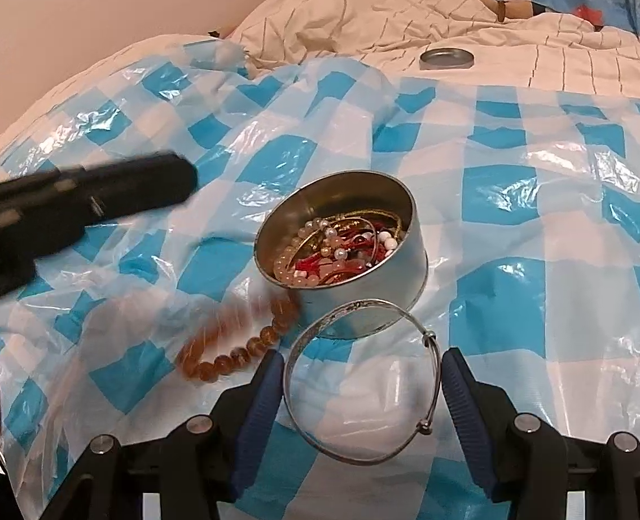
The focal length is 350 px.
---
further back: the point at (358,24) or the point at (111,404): The point at (358,24).
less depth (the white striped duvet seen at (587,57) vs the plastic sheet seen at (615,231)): The plastic sheet.
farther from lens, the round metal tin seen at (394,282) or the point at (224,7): The point at (224,7).
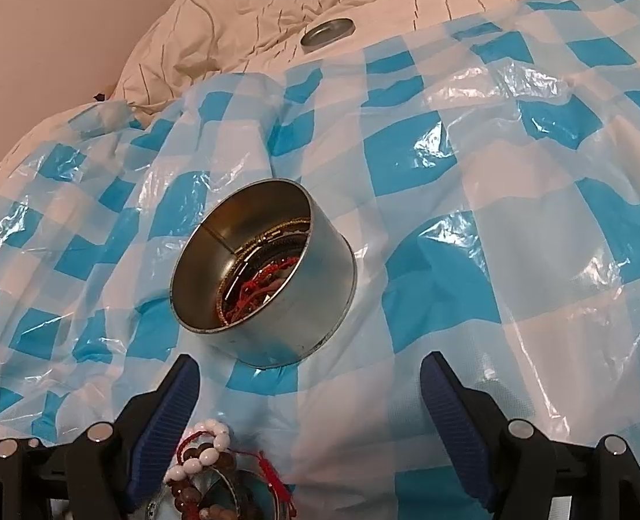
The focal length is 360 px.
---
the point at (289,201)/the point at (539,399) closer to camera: The point at (539,399).
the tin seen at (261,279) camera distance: 21.0 cm.
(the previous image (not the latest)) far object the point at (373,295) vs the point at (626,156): The point at (626,156).
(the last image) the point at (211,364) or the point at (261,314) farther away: The point at (211,364).
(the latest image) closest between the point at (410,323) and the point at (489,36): The point at (410,323).
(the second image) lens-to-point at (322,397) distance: 16.0 cm.
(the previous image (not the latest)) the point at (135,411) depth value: 16.6 cm.
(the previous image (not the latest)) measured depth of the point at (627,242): 15.0 cm.
